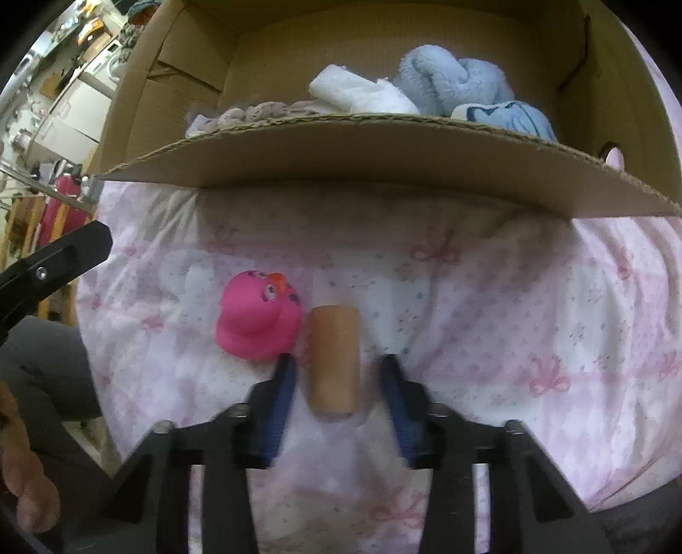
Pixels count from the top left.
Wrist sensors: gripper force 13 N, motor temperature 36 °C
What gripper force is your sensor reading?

13 N

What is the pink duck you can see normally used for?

It is normally a toy for playing with in the bath.

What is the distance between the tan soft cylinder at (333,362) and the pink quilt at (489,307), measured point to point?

roughly 7.7 cm

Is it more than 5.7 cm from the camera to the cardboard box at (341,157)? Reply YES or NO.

YES

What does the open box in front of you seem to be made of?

Corrugated cardboard

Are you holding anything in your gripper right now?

No, my gripper is open and not holding anything.

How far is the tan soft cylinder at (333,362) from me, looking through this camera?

roughly 11.6 cm

